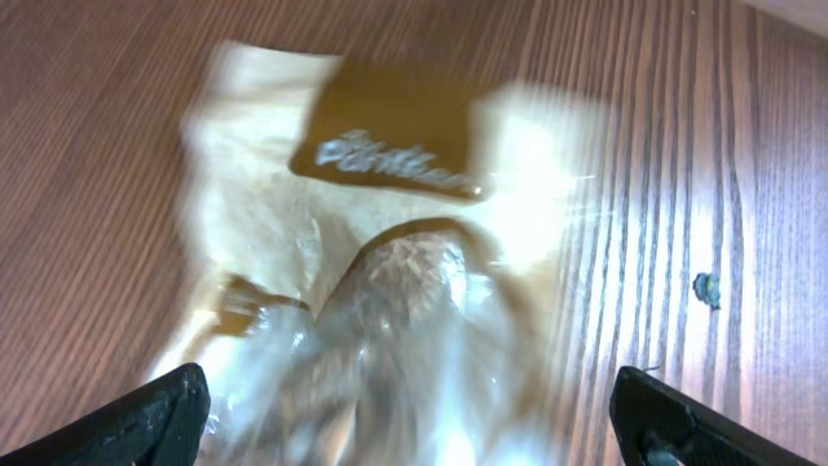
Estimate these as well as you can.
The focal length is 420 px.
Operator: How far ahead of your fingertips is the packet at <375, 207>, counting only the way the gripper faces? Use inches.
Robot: ~3.9 in
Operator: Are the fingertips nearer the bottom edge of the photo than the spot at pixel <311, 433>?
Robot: no
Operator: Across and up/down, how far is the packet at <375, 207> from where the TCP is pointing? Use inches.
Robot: left: 0.6 in / up: 0.2 in
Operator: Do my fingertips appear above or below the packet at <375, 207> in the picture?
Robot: below
